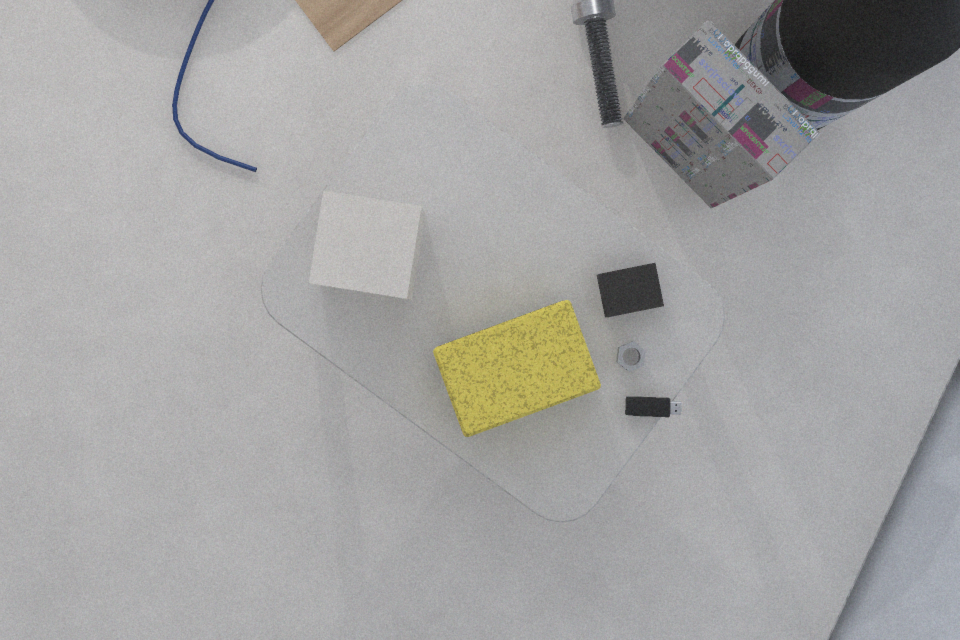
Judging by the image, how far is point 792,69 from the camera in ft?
2.333

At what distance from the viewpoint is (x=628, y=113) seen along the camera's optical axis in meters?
0.837

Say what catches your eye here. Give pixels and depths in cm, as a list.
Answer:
- sponge (516, 368): 70.8 cm
- box (718, 119): 68.1 cm

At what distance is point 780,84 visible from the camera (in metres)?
0.746

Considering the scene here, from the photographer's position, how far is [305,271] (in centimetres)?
74.3

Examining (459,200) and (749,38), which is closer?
(459,200)

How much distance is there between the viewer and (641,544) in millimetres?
865

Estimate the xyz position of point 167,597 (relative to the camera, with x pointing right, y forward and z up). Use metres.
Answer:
(-0.224, 0.866, -0.199)

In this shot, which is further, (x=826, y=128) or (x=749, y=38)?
(x=826, y=128)

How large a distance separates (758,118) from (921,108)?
24.6 cm

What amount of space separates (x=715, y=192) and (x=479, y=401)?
9.19 inches

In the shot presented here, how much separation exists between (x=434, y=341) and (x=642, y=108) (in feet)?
0.687

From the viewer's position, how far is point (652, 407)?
73.6 cm

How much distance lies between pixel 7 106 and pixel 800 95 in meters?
0.548

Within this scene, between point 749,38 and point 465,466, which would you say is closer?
point 749,38

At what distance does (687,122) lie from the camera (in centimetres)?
73.2

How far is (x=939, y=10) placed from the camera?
0.591 m

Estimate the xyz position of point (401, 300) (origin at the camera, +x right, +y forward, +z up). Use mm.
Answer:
(-48, 743, 12)
